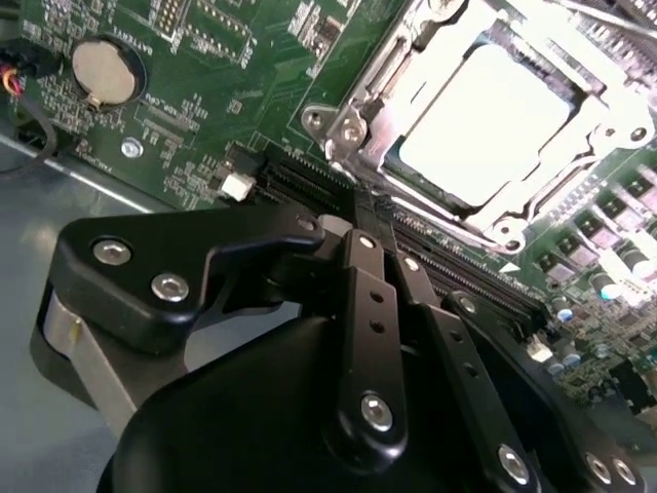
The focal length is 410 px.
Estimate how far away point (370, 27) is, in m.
0.123
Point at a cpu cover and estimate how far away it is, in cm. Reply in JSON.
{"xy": [576, 139], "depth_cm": 13.2}
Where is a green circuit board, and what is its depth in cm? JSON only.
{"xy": [205, 113], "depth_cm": 14.2}
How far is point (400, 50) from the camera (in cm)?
12.0
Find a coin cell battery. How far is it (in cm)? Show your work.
Pixel: (102, 70)
Edges: (76, 84), (138, 56)
Span in the image = √((138 - 76)² + (84 - 56)²) = 68 px
Actual span ≈ 2.3 cm
Distance from the camera = focal length · actual span / span in the image = 410 · 2.3 / 68 = 13.9 cm
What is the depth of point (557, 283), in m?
0.176
